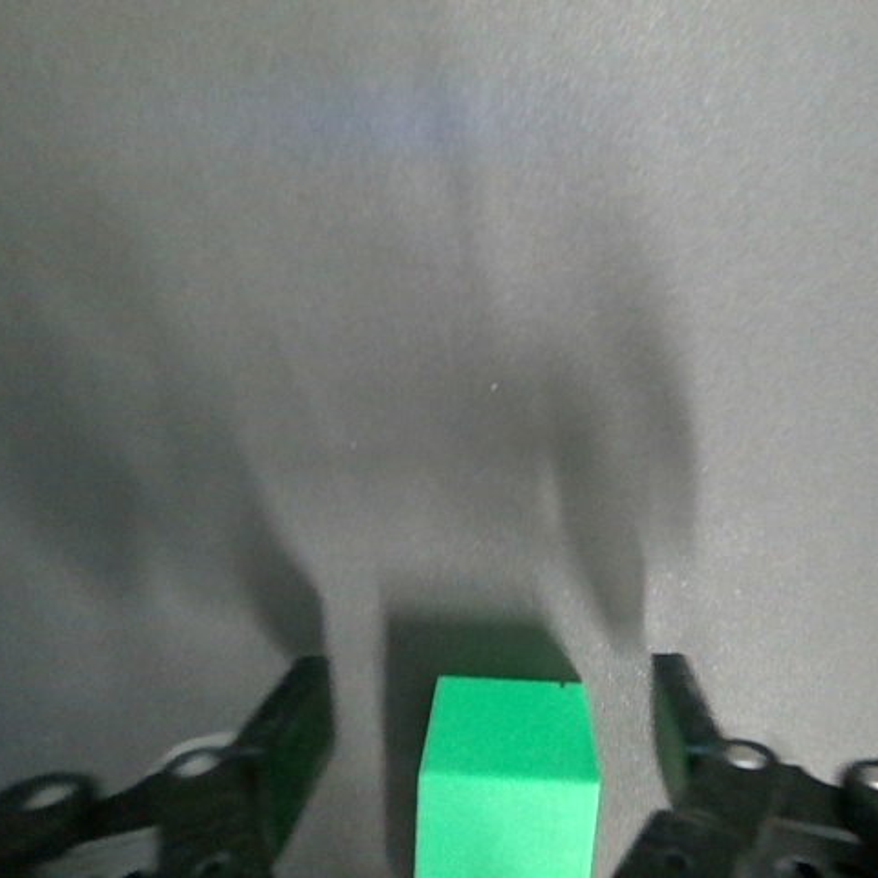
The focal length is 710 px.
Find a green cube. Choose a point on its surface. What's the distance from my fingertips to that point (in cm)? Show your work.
Where the fingertips would meet: at (493, 714), depth ≈ 16.4 cm
Green cube: at (509, 781), depth ≈ 13.4 cm
Ahead = object depth - fingertip depth = 13.4 - 16.4 = -3.0 cm
Right of the fingertips ≈ 0.5 cm
Down from the fingertips ≈ 0.1 cm
Distance = sqrt(ahead^2 + right^2 + down^2) = sqrt((-3.0)^2 + 0.5^2 + 0.1^2) = 3.0 cm
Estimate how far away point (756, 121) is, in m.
0.139
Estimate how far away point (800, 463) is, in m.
0.159
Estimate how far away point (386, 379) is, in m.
0.148
